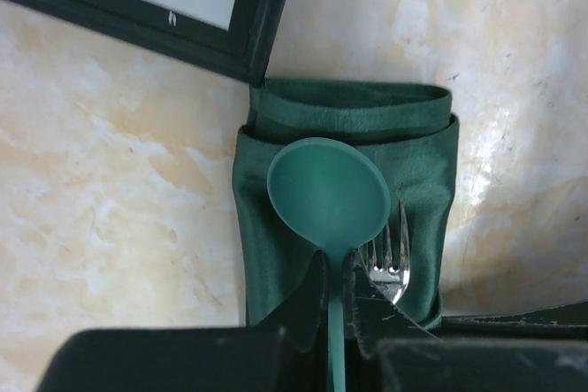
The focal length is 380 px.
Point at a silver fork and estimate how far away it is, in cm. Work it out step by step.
Pixel: (389, 278)
Endpoints: (365, 251), (408, 251)
Apparent span = 408 - 365 = 43 px
Actual span ~ 1.9 cm
Distance = focal length * actual span / apparent span = 380 * 1.9 / 43 = 16.8 cm
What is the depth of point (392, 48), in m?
0.151
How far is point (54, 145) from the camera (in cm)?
15.8
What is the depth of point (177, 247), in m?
0.176
